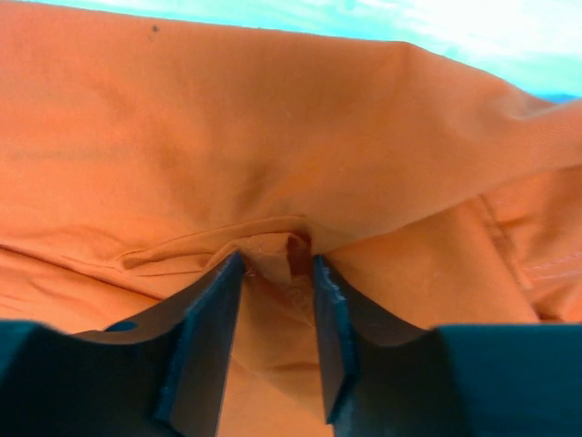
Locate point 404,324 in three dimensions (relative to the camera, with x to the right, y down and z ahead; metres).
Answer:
(0.025, 0.022, 0.079)

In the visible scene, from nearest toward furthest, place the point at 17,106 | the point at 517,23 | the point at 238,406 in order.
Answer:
the point at 517,23
the point at 17,106
the point at 238,406

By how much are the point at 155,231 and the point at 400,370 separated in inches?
5.30

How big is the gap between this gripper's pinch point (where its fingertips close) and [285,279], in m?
0.008

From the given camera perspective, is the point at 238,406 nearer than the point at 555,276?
No

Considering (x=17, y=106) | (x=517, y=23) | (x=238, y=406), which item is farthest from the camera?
(x=238, y=406)

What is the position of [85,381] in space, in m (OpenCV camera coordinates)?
(-0.026, 0.020, 0.044)

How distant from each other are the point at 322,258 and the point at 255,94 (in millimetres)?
66

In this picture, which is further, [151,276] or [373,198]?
[151,276]

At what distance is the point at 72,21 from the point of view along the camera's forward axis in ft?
0.415

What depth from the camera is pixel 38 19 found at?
0.417 feet

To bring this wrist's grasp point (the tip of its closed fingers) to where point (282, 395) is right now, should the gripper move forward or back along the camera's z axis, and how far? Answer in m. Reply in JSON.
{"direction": "forward", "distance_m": 0.026}

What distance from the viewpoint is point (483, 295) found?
0.135 m

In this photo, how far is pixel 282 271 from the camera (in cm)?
14.9

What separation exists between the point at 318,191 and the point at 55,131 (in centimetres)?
10.8

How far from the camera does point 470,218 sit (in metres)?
0.131

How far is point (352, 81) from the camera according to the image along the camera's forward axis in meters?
0.122

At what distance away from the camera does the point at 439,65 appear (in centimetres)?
11.4

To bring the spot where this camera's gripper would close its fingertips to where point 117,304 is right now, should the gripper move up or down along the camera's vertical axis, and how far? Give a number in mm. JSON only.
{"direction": "down", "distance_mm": 22}

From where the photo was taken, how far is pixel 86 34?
0.127 meters

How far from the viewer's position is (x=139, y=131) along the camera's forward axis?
13.9 cm

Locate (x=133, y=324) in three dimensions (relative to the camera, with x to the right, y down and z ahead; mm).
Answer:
(-34, 22, 77)

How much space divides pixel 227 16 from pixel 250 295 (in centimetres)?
10.9

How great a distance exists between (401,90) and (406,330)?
0.082 m

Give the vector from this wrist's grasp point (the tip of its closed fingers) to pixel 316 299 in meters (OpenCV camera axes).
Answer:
(0.016, 0.012, -0.017)

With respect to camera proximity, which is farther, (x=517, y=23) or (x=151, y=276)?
(x=151, y=276)

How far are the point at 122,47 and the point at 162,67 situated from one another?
0.052 feet
